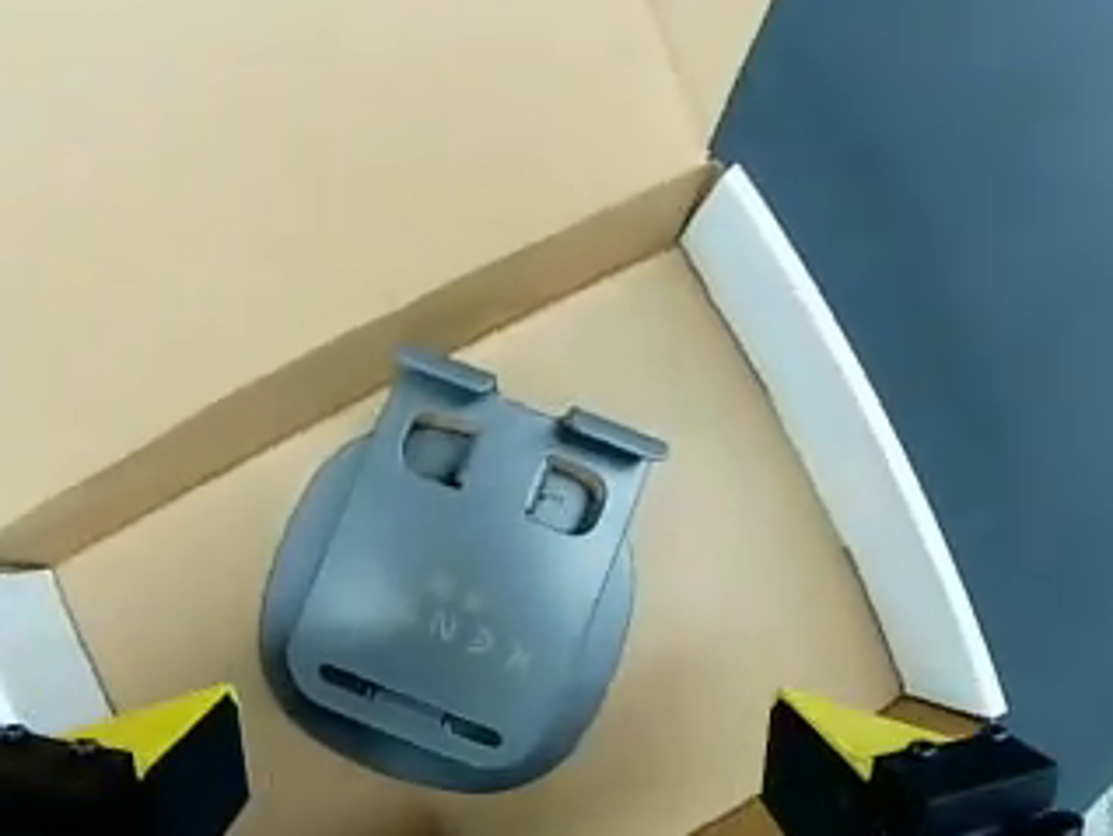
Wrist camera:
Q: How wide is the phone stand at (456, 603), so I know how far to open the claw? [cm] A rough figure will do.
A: About 8 centimetres across.
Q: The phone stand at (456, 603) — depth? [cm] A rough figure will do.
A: It's 14 centimetres away.
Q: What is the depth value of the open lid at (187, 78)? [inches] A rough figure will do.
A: I'd say 4 inches.
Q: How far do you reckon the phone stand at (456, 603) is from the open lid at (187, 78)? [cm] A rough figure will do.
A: Around 11 centimetres, point to point.
